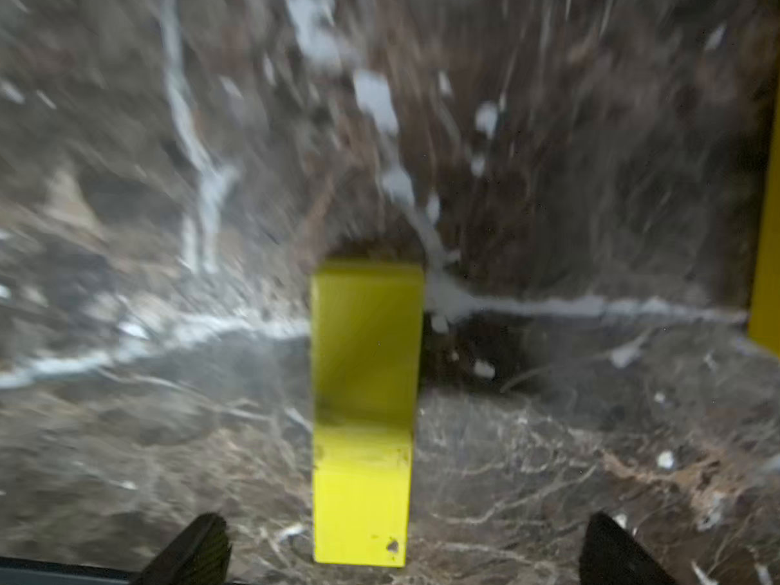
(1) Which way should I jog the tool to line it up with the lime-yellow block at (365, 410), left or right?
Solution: Left.
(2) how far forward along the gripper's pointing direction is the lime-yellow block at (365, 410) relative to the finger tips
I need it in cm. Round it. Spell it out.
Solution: Three centimetres.
